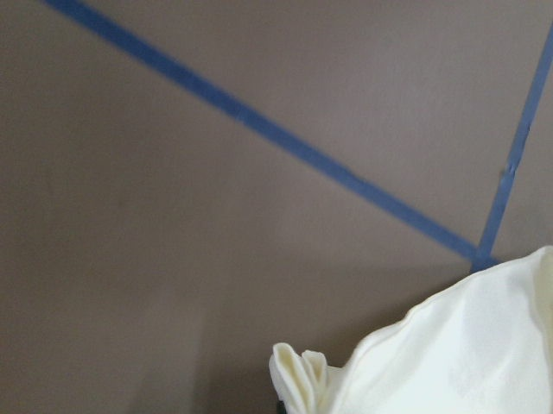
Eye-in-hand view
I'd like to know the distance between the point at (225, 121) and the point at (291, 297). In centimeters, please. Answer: Approximately 9.5 cm
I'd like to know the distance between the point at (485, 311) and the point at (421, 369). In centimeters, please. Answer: Approximately 5.5 cm
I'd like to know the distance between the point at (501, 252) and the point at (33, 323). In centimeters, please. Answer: Approximately 25.3 cm
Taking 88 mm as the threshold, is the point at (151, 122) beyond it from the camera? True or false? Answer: True
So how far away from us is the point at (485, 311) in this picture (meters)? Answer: Approximately 0.236 m
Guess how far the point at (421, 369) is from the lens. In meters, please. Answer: Approximately 0.217 m
